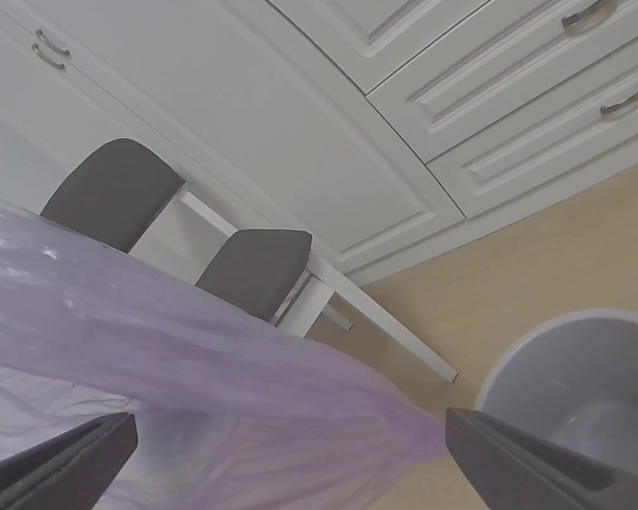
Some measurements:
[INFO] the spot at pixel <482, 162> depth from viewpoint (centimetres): 62.0
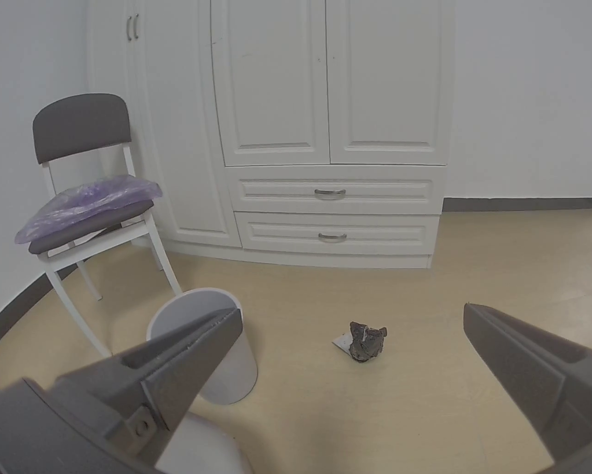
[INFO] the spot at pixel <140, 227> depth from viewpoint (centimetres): 66.4
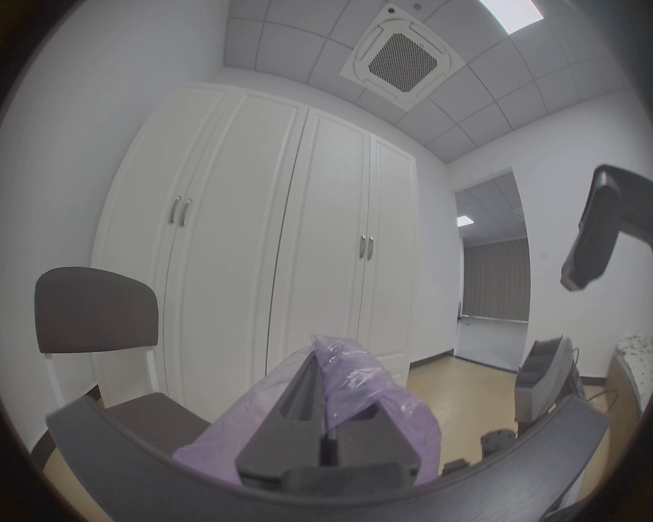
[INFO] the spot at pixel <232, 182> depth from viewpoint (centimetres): 60.8
